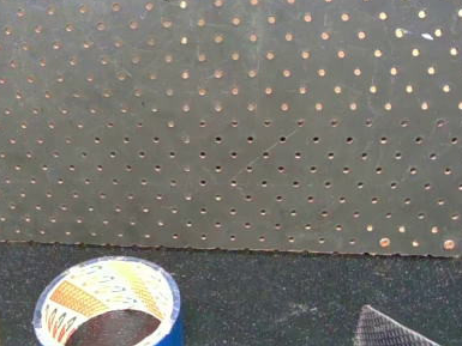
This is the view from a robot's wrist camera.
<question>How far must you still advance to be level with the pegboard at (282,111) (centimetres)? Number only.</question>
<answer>22.9</answer>
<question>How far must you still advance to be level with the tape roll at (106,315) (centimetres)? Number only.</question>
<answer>14.8</answer>
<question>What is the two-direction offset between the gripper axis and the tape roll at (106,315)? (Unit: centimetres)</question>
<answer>5.8 to the left / 15.3 down</answer>
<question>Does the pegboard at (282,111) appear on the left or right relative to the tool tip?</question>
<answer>right</answer>
